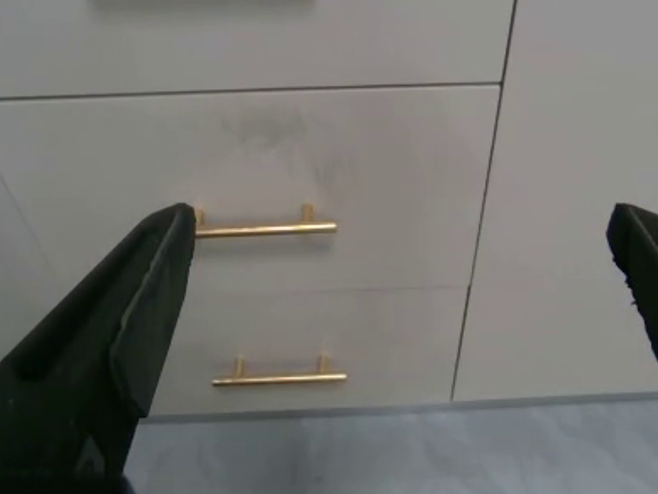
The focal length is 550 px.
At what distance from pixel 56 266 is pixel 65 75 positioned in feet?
0.696

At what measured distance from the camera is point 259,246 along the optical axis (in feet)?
1.706

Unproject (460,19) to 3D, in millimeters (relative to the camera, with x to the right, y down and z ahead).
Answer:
(92, -158, 370)

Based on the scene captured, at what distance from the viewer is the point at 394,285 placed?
564mm

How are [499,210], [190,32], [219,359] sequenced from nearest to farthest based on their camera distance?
[190,32] < [499,210] < [219,359]

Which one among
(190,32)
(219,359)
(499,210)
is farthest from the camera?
(219,359)

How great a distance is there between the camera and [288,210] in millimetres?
488

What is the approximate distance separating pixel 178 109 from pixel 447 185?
0.746 feet

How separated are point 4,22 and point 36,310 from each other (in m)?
0.318

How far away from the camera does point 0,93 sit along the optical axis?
0.407 metres

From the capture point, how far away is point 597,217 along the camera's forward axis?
0.504 meters

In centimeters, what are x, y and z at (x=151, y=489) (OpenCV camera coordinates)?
(-24.2, 33.4, 78.3)

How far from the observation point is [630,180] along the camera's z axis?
473 millimetres

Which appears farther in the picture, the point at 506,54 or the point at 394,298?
the point at 394,298

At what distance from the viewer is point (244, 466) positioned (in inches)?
31.13

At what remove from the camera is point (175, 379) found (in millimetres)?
692

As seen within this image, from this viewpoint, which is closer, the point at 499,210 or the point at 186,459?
the point at 499,210

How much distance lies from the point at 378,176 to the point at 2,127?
292 mm

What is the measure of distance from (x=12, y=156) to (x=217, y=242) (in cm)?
17.6

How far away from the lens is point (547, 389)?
73.0 cm

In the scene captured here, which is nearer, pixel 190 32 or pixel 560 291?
pixel 190 32

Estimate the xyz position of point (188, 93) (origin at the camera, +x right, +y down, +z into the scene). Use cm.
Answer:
(-10.3, -11.3, 41.0)

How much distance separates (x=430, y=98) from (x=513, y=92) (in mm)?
64
